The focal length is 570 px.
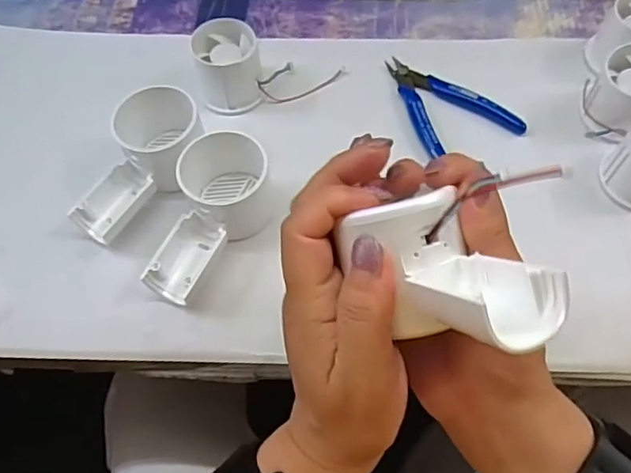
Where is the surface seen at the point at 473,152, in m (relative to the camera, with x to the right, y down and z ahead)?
(0.123, -0.066, 0.440)

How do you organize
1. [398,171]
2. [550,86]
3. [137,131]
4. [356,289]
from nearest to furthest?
[356,289]
[398,171]
[137,131]
[550,86]

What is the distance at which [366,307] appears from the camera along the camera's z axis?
0.22m

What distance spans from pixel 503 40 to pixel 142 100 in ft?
1.00

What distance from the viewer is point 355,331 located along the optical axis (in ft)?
0.74

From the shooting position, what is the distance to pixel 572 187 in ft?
1.37

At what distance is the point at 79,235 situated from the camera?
41.7 centimetres

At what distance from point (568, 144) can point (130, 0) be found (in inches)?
16.25

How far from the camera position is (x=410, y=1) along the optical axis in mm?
527

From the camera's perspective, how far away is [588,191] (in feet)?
1.36

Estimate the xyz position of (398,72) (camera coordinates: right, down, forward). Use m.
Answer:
(0.070, -0.137, 0.475)

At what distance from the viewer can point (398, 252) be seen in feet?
0.76

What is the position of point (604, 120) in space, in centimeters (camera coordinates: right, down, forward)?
(21.7, -8.7, 41.9)

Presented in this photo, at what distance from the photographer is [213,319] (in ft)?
1.27

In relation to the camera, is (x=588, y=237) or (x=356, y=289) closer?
(x=356, y=289)

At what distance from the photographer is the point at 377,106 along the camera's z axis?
46.6 cm

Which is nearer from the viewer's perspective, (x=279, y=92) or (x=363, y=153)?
(x=363, y=153)

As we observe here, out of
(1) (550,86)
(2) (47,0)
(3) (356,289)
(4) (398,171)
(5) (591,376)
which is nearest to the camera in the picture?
(3) (356,289)

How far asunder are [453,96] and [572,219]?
0.13 metres

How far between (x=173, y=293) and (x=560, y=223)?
0.921 feet

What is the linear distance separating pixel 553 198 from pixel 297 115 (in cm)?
21.0

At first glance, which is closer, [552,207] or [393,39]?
[552,207]
